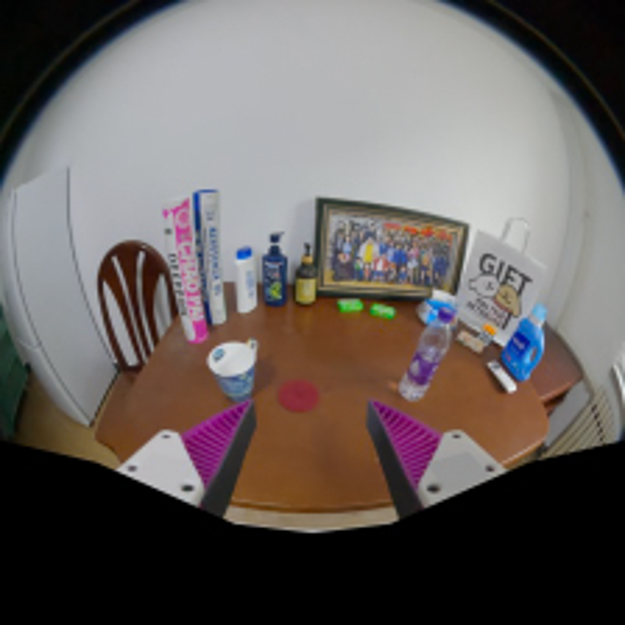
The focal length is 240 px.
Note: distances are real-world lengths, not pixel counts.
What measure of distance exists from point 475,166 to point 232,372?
1.15 m

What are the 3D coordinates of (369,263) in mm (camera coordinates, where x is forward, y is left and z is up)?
(848, -199, 170)

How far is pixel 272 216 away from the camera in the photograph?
807mm

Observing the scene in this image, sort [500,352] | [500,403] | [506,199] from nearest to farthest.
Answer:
[500,403] → [500,352] → [506,199]

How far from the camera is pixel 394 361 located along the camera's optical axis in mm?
627

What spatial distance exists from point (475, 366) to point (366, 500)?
0.53 metres

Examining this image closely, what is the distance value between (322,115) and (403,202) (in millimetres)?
436

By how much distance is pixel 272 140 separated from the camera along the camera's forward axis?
26.03 inches

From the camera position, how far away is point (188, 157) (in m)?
0.65

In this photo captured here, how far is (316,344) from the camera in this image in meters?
0.66

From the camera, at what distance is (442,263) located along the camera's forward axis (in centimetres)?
85.9

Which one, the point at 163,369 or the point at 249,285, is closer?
the point at 163,369

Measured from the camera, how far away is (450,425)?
0.45 meters

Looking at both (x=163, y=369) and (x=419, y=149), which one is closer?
(x=163, y=369)

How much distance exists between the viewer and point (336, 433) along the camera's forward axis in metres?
0.44

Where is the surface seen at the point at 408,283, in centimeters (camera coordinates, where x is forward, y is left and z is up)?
(89.0, -36.6, 10.8)

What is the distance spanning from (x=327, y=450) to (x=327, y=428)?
0.05m

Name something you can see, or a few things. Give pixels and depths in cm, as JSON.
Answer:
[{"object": "gift bag", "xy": [500, 283], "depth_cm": 64.5}, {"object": "cup", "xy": [232, 364], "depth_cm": 48.6}, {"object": "bottle", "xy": [428, 347], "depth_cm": 42.7}, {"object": "counter", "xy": [322, 442], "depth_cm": 42.0}]
